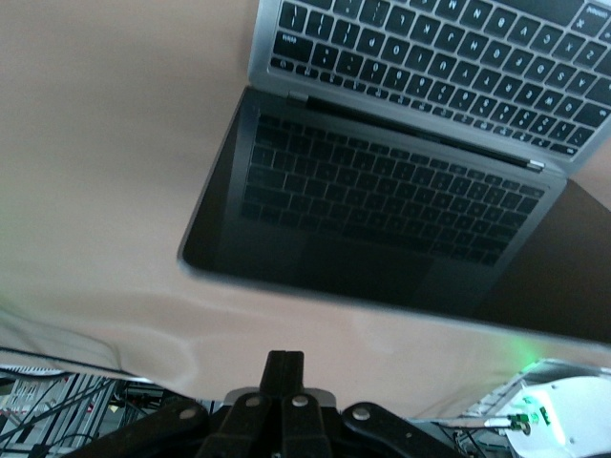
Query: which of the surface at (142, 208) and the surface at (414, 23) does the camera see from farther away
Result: The surface at (142, 208)
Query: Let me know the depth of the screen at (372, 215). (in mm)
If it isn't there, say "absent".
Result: Roughly 187 mm
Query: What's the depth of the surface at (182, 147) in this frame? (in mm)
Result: Roughly 318 mm
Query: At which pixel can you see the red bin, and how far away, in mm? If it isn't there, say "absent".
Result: absent
